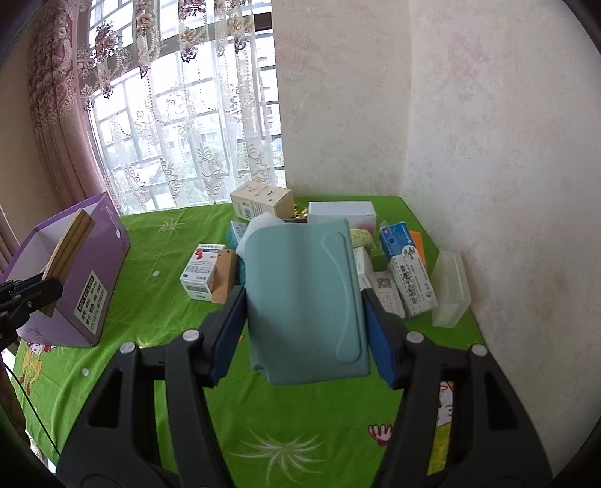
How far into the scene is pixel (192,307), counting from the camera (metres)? The camera is 0.255 metres from pixel (192,307).
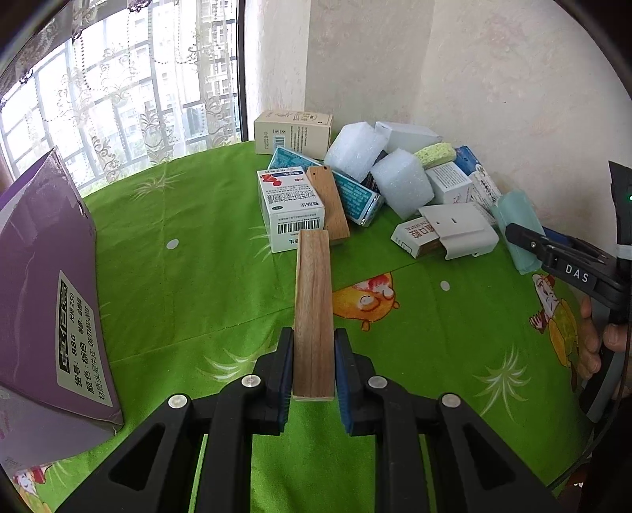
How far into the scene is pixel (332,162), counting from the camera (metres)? The camera is 0.207 metres from pixel (332,162).
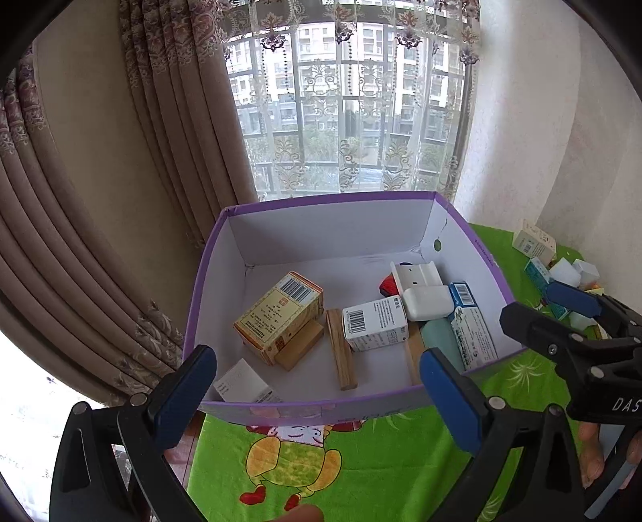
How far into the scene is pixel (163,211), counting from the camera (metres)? The camera is 0.706 metres from pixel (163,211).
